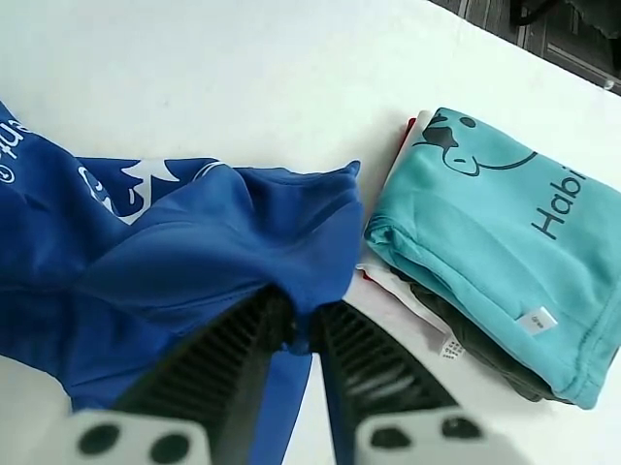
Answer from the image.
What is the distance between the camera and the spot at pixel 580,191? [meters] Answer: 0.290
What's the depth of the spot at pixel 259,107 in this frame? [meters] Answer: 0.327
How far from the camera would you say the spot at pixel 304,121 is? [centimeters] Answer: 33.3
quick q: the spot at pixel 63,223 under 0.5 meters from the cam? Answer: yes
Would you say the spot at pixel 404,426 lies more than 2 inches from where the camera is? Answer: yes
